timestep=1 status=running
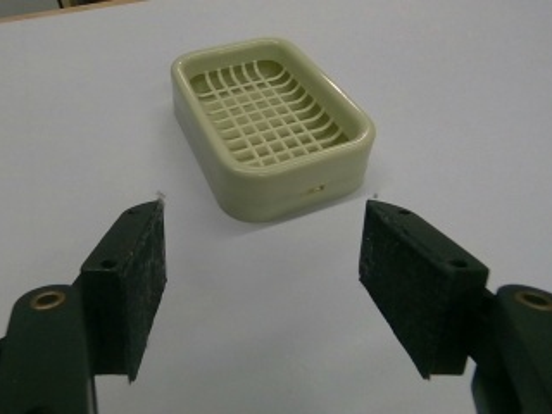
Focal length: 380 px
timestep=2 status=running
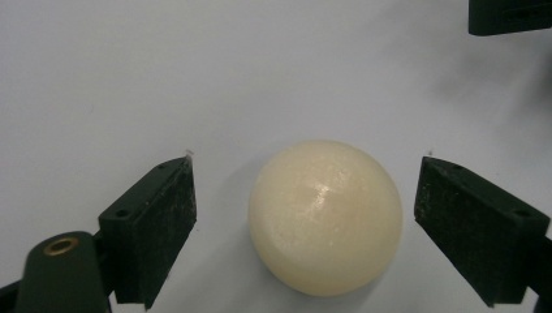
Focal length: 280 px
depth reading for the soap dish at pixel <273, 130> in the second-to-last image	21.4 centimetres.
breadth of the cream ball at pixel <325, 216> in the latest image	6.3 centimetres.
